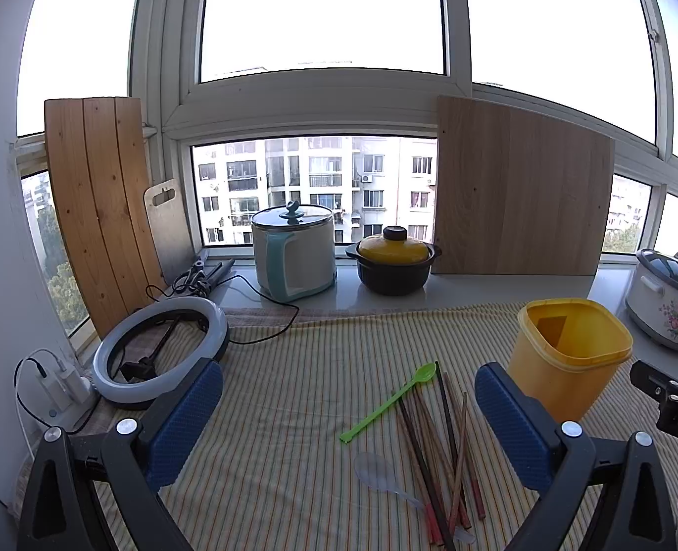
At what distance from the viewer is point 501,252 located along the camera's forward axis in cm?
65.9

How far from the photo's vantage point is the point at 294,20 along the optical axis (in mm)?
511

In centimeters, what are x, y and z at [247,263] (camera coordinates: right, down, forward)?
(-23.1, -3.0, 74.6)

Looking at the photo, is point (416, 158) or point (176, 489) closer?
point (176, 489)

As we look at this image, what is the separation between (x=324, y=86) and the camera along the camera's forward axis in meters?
0.56

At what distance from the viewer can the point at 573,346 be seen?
1.026 feet

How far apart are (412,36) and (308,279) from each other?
59.6cm

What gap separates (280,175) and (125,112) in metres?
0.41

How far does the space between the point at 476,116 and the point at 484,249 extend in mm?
307

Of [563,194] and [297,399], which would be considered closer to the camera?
[297,399]

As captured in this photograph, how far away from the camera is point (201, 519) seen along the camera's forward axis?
20.4 cm

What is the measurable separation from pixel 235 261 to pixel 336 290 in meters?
0.30

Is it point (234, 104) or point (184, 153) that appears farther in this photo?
point (184, 153)

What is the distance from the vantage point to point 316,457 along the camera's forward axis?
0.944 feet

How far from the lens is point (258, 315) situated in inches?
21.23

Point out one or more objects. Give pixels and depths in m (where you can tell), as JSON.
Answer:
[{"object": "clear plastic spoon", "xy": [381, 474]}, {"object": "green spoon", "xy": [389, 402], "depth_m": 0.352}, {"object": "ring light", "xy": [161, 350]}, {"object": "striped cloth", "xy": [285, 399], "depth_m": 0.364}, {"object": "white-teal cooker", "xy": [295, 251], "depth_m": 0.533}, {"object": "empty yellow tub", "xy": [567, 355]}]

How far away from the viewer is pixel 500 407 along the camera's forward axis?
8.0 cm

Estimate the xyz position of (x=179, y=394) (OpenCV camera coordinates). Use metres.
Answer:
(-0.048, 0.035, 0.077)
